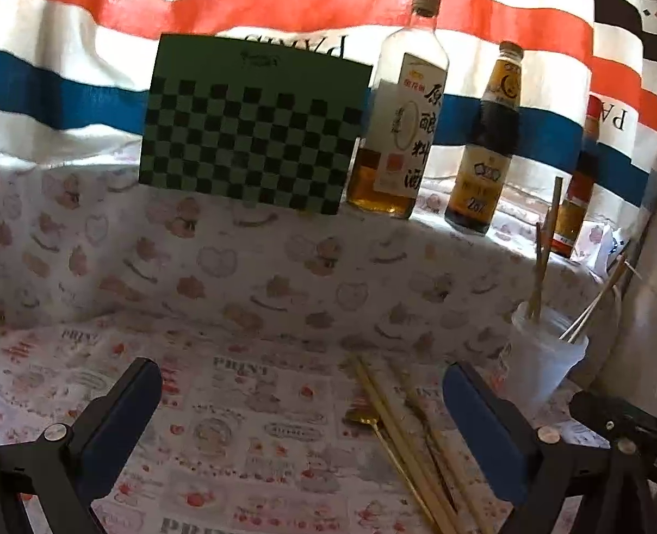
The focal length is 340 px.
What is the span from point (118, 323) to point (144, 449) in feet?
0.520

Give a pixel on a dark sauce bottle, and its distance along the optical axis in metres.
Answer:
[487,157], 0.341 metres

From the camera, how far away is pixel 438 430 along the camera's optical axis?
269mm

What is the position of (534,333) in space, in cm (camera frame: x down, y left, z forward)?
(6.4, -20.3, 27.8)

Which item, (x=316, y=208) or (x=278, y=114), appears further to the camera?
(x=316, y=208)

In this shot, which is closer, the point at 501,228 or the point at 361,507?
the point at 361,507

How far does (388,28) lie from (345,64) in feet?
0.420

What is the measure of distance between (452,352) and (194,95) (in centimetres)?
39.4

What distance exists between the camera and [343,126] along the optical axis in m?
0.251

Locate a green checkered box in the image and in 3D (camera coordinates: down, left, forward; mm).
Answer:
[253,125], at (-111, 57, 240)

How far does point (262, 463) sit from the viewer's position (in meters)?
0.201

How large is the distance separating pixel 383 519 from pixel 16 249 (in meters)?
0.451

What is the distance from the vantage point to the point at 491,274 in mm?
358

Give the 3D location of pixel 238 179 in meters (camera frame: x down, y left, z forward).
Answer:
(-0.072, 0.072, 0.259)

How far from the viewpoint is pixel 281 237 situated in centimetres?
29.9

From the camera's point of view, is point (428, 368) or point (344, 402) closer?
point (344, 402)

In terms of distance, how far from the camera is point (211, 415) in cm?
22.7

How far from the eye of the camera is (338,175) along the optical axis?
0.881 ft

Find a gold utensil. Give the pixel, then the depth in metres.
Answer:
(378,432), 0.252 metres

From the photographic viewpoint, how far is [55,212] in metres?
0.257

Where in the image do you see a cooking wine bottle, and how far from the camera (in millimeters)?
(402,119), 287 millimeters
